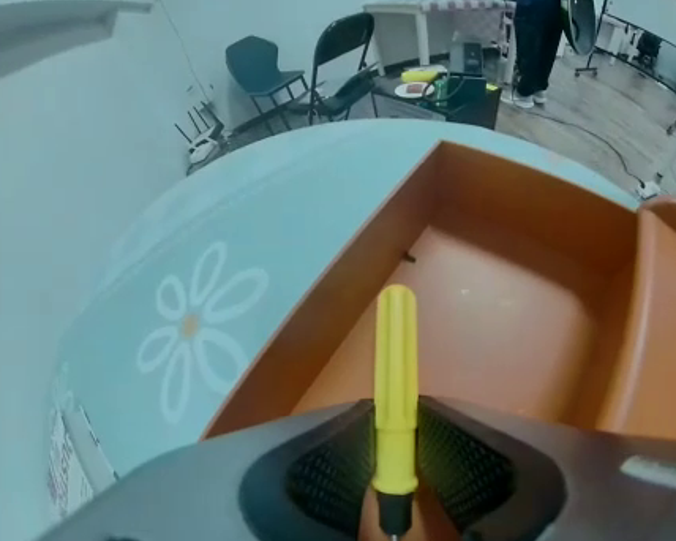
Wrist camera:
Q1. What depth would a depth sensor at the camera report for the box floor near 507,298 (mm)? Roughly is fine.
A1. 120 mm

Q2. How far from the box floor near 507,298 is pixel 536,103 (mm)? Roughly is fine.
A2. 2325 mm

Q3. What's the spatial distance between pixel 515,323 and pixel 373,165 (mm)? Roughly is fine.
A3. 183 mm

